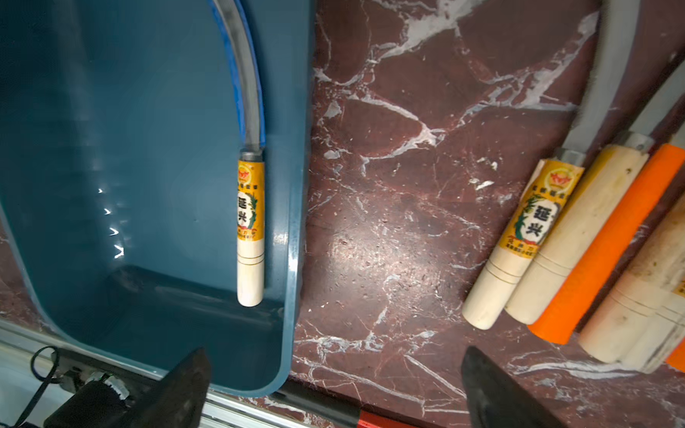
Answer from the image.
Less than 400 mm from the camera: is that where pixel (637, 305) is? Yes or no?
Yes
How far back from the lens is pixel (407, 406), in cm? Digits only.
28.1
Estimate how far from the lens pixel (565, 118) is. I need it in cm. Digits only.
17.6
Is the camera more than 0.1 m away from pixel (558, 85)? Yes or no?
Yes
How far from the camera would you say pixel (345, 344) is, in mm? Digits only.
269
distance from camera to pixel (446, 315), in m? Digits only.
0.238
